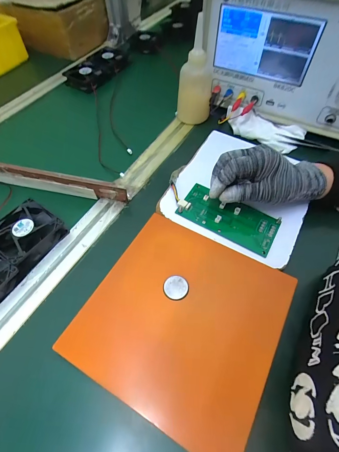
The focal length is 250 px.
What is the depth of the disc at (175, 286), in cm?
29.4
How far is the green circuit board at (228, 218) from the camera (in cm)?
35.1
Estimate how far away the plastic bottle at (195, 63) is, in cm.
45.0
